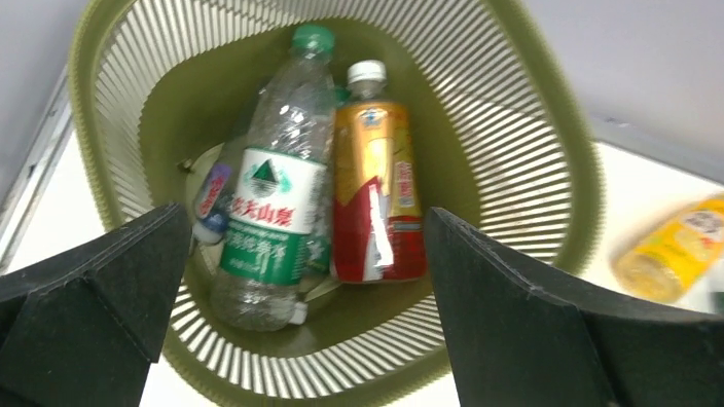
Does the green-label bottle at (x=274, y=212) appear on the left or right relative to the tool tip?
Left
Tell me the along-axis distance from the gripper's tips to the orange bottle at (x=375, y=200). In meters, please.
Roughly 0.109 meters
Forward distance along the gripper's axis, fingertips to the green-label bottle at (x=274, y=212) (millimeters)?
Roughly 105 millimeters
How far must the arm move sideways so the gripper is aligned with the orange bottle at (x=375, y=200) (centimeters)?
Right: 4.6 centimeters
